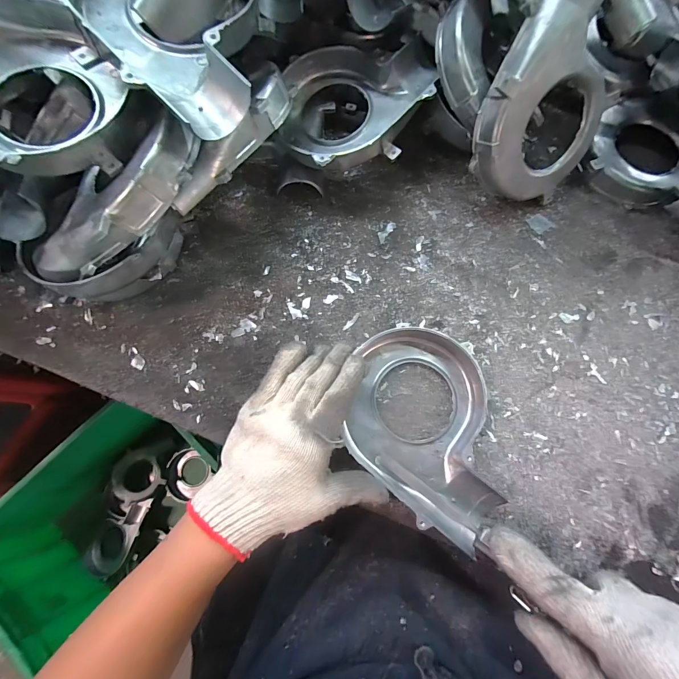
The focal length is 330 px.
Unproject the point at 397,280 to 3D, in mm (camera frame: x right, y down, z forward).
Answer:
(68, -69, 383)

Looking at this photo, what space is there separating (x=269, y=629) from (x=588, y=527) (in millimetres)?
337

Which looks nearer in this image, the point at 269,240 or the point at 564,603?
the point at 564,603

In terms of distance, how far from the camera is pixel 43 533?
78.7 cm

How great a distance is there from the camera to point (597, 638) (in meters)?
0.205

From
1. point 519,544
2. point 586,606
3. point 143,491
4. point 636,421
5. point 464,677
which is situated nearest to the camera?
point 586,606

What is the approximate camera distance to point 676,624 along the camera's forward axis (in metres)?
0.198

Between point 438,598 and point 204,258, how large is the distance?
46.1 centimetres

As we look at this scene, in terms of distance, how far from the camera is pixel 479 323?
0.372m

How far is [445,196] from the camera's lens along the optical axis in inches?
16.40

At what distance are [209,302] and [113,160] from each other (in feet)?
0.492

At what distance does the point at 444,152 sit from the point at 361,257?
0.197 metres

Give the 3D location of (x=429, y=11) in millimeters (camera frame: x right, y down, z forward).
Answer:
(95, -347, 347)

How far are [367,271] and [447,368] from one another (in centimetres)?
14.3

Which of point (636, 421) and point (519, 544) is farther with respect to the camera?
point (636, 421)

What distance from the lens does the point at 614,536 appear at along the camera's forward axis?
0.313m

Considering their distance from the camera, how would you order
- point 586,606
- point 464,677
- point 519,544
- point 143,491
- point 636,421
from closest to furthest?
point 586,606
point 519,544
point 464,677
point 636,421
point 143,491

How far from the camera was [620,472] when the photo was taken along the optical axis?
33.0cm

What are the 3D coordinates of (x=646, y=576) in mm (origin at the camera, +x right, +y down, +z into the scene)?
(284, 220, 304)

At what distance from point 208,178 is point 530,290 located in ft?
1.198

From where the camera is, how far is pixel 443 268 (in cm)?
39.0

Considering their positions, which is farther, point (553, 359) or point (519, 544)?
point (553, 359)

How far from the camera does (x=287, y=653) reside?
0.319 meters
